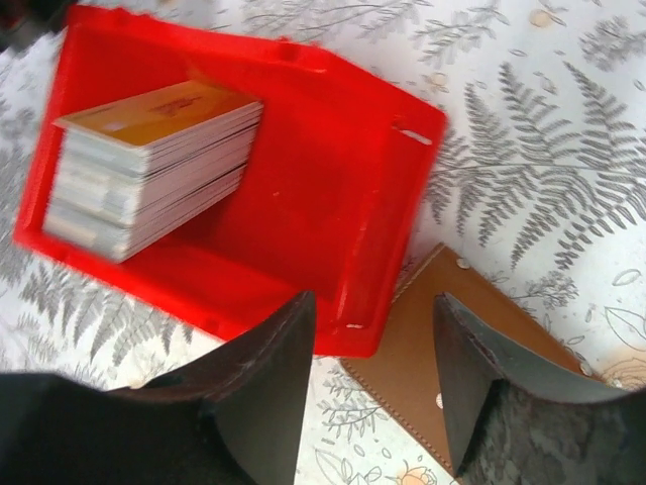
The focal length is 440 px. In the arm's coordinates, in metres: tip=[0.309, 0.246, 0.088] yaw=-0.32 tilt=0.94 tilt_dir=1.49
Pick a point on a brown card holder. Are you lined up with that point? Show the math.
Brown card holder: pixel (397, 374)
Where the gripper would land if lowered vertically: (416, 288)
Gap right in the image: about -0.010 m
Gap up in the image: about -0.041 m
Image right, in the arm's axes = (cos(yaw), sin(yaw)) = (cos(-0.32), sin(-0.32)) = (0.949, -0.315)
Image up, in the arm's axes = (-sin(yaw), cos(yaw)) = (0.315, 0.949)
Move = gap right * image right + gap up * image up = -0.010 * (0.949, -0.315) + (-0.041) * (0.315, 0.949) = (-0.022, -0.036) m
New position = tip + move = (0.309, 0.246) + (-0.022, -0.036) = (0.287, 0.210) m
Distance to move = sqrt((-0.022)^2 + (-0.036)^2) = 0.042 m
Lined up (within 0.02 m)? 0.042 >= 0.02, so no
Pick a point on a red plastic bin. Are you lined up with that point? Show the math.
Red plastic bin: pixel (307, 231)
Where the gripper would land if lowered vertically: (416, 288)
Gap right in the image: about -0.067 m
Gap up in the image: about 0.030 m
Image right, in the arm's axes = (cos(yaw), sin(yaw)) = (cos(-0.32), sin(-0.32)) = (0.949, -0.315)
Image up, in the arm's axes = (-sin(yaw), cos(yaw)) = (0.315, 0.949)
Move = gap right * image right + gap up * image up = -0.067 * (0.949, -0.315) + 0.030 * (0.315, 0.949) = (-0.054, 0.050) m
New position = tip + move = (0.309, 0.246) + (-0.054, 0.050) = (0.255, 0.296) m
Distance to move = sqrt((-0.054)^2 + 0.050^2) = 0.074 m
Lined up (within 0.02 m)? 0.074 >= 0.02, so no
